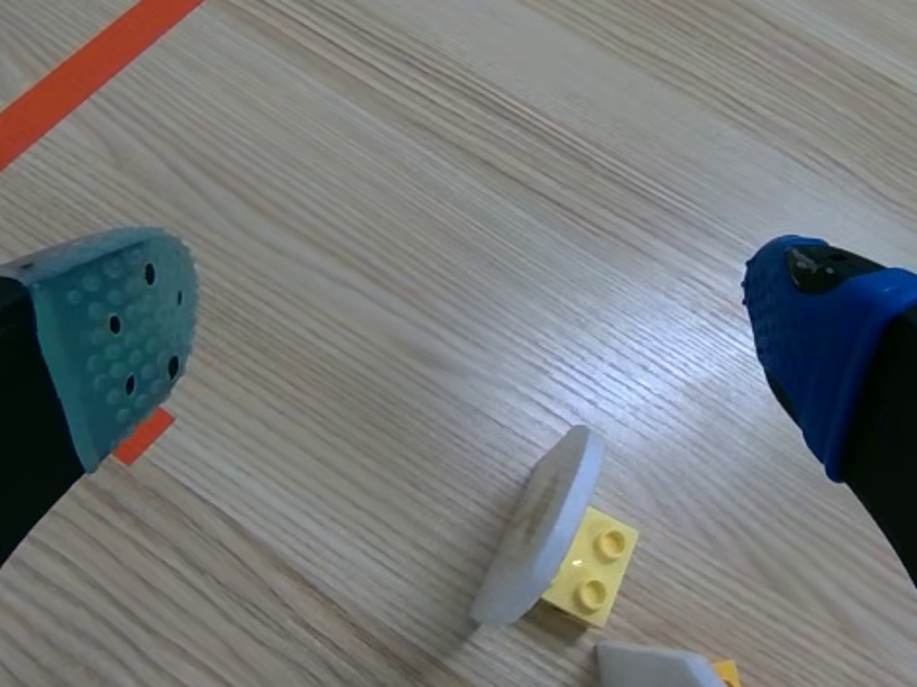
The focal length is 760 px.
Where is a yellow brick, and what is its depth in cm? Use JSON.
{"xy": [586, 567], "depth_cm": 23.3}
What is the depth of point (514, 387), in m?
0.282
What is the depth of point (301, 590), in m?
0.242
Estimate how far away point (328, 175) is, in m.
0.306
